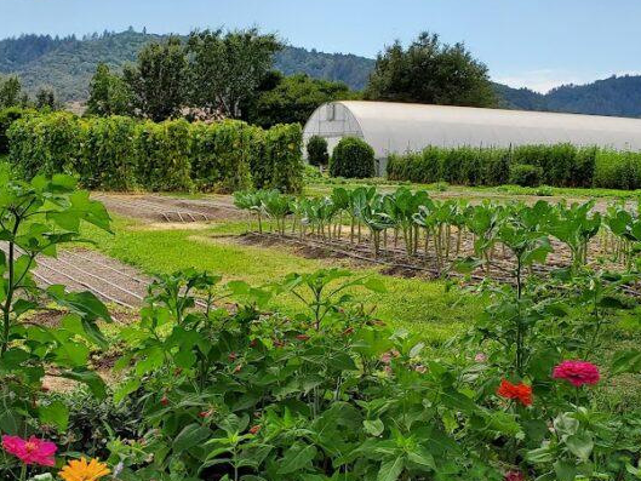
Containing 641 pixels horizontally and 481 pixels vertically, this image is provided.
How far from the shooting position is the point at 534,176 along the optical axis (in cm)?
2607

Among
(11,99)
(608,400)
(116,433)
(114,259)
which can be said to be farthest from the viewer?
(11,99)

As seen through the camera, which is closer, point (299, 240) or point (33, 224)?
point (33, 224)

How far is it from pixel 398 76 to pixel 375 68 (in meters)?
3.06

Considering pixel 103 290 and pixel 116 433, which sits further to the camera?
pixel 103 290

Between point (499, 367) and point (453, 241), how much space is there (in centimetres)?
828

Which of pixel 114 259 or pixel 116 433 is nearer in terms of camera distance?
pixel 116 433

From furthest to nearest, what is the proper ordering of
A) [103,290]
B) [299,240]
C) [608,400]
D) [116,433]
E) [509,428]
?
[299,240], [103,290], [608,400], [116,433], [509,428]

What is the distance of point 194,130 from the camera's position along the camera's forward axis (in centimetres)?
1883

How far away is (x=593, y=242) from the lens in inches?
434

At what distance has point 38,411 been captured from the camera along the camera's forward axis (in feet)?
6.93

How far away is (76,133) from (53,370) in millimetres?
15333

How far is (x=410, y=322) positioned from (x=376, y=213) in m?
3.14

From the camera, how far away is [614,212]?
6.87m

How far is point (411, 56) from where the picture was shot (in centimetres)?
5463

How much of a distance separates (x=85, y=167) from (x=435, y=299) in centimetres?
1381

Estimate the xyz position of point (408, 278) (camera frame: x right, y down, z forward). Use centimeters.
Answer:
(85, 37, 760)

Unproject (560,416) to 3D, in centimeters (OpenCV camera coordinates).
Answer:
(65, 47, 208)

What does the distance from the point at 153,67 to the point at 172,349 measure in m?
51.7

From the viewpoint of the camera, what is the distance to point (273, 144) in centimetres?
1912

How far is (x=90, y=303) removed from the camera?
6.53 feet

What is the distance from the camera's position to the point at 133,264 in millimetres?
8378

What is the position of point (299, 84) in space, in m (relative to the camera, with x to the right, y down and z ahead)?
(-1.22, -9.43, 49.35)
